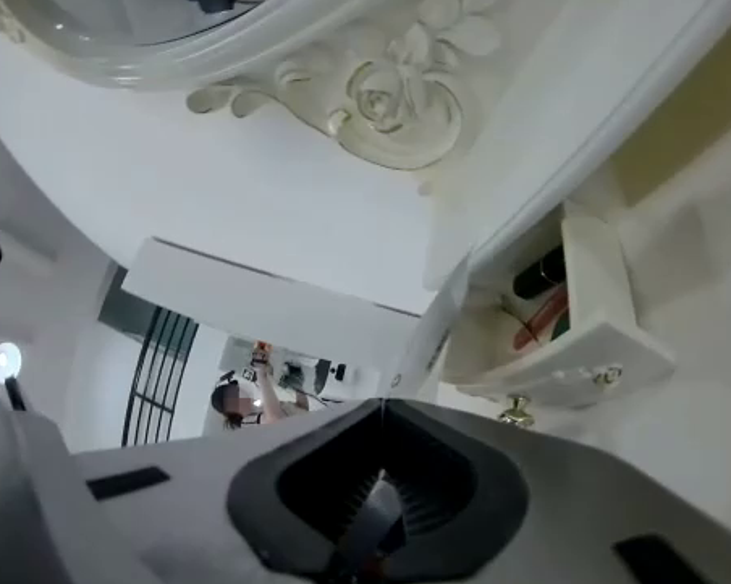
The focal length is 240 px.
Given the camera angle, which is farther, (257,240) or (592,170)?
(257,240)

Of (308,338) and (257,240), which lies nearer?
(257,240)

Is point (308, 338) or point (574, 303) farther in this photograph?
point (308, 338)

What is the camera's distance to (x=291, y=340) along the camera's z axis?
2.881ft

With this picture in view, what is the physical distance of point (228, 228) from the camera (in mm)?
652

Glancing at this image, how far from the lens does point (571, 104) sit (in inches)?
2.88

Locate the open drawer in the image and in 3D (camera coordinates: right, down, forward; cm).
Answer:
(600, 292), at (11.6, 0.2, 9.1)

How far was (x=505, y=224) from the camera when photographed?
0.122 metres

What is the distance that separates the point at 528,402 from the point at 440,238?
6.85 inches

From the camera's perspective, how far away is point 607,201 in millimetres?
112

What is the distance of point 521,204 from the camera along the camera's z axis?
0.355ft

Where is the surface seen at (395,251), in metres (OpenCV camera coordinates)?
(0.067, -0.091, 0.544)

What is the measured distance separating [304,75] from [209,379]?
345.8 cm

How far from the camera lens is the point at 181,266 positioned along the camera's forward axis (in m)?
0.893

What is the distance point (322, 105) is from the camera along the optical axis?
20.6 centimetres

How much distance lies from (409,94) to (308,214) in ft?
1.199

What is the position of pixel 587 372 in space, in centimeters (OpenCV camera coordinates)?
(9.9, 3.9, 8.3)

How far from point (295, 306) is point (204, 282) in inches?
15.06
